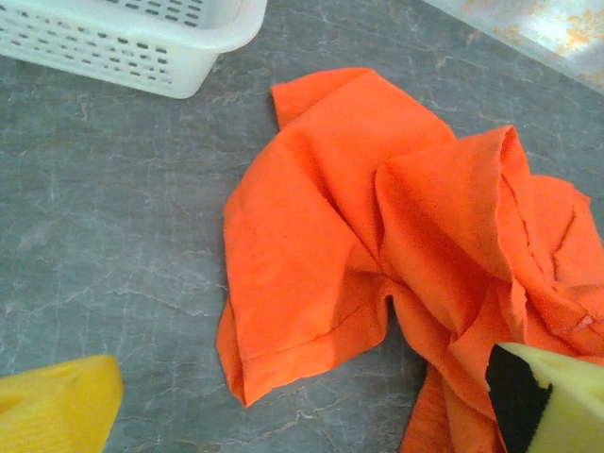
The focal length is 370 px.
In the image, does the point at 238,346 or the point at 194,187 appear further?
the point at 194,187

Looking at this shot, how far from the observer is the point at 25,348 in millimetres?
217

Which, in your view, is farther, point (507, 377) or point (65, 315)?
point (65, 315)

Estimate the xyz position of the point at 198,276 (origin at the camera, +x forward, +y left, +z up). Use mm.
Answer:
(259, 69, -34)

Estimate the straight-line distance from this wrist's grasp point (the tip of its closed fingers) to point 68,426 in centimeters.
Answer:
5.2

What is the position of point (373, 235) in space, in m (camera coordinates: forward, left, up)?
(0.272, -0.056, -0.006)

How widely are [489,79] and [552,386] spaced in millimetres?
440

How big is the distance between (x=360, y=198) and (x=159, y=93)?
0.556 feet

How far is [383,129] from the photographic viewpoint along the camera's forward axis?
296mm

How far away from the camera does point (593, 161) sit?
1.412ft

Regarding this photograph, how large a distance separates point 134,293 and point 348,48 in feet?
0.99

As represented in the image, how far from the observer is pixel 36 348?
0.22m

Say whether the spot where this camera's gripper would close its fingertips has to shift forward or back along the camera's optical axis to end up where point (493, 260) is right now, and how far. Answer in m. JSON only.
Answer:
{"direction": "forward", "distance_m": 0.110}

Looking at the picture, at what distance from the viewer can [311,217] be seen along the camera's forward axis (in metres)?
0.27

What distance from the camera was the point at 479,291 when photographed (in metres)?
0.23

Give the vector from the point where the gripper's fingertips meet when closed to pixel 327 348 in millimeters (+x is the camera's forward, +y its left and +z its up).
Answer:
(166, -20, -50)

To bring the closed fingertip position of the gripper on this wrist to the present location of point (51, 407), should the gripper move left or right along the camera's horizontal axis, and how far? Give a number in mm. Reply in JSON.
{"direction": "left", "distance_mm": 48}

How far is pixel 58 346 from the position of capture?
0.727 ft

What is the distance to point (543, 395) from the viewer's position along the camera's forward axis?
73mm

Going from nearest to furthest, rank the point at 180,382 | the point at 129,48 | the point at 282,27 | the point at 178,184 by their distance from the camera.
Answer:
the point at 129,48
the point at 180,382
the point at 178,184
the point at 282,27

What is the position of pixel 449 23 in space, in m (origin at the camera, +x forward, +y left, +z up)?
(0.435, -0.180, 0.242)

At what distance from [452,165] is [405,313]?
4.12 inches

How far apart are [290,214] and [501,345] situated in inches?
7.58

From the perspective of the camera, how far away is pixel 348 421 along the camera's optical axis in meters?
0.26

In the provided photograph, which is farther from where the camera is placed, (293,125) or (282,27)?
(282,27)

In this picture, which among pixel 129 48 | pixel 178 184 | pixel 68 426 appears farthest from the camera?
pixel 178 184

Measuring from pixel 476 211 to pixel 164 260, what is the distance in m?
0.20
